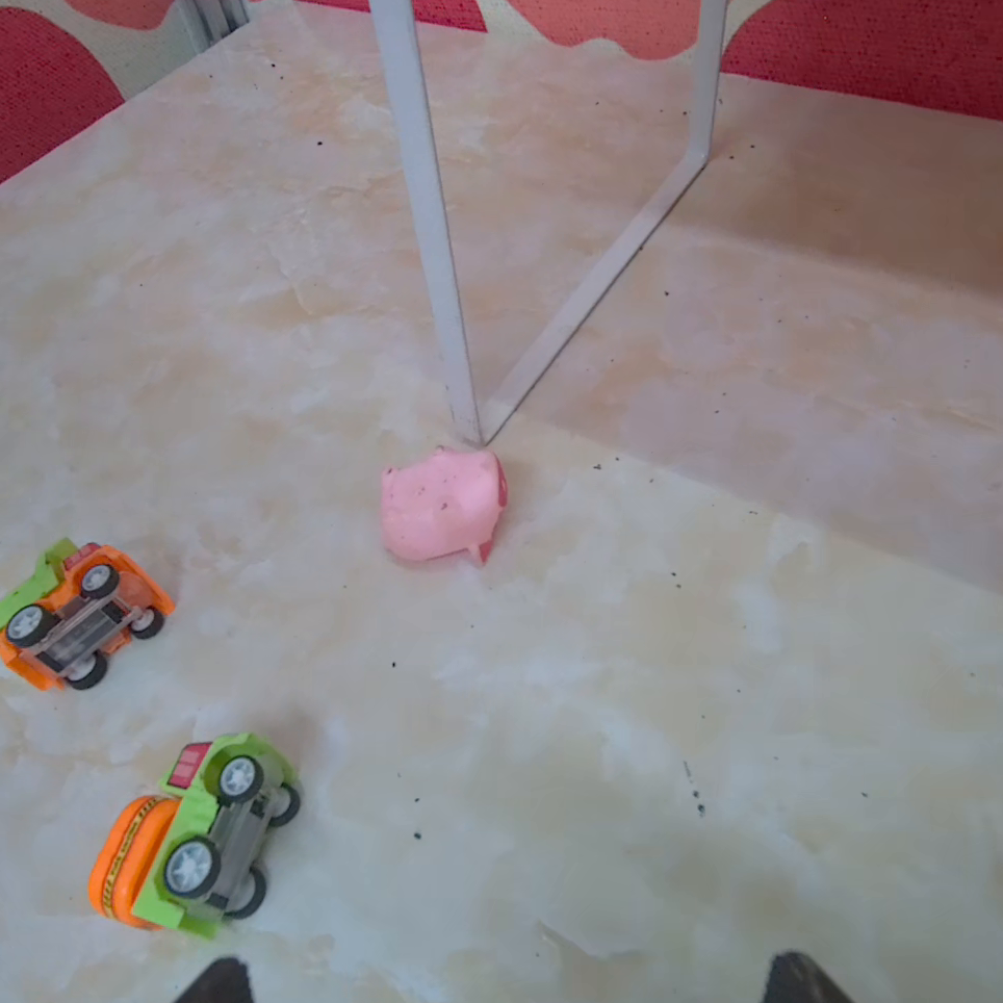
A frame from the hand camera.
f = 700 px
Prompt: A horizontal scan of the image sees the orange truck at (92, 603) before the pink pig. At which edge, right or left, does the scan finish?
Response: right

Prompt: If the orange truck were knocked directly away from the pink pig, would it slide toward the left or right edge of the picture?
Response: left

